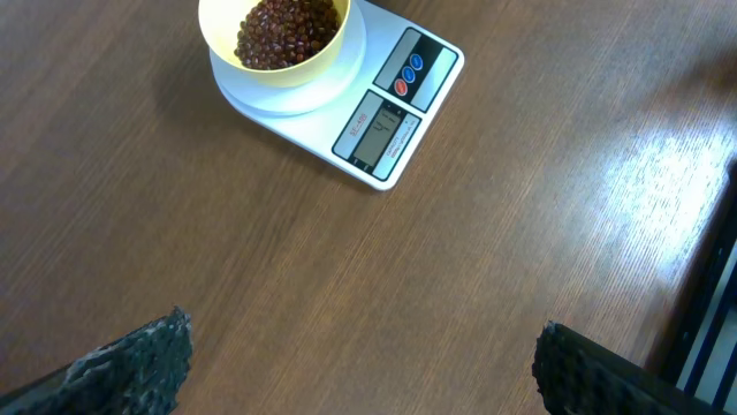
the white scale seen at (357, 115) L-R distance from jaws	left: 0.4 in
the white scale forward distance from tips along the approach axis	10.3 in
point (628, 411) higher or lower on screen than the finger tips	lower
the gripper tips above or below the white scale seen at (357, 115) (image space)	below
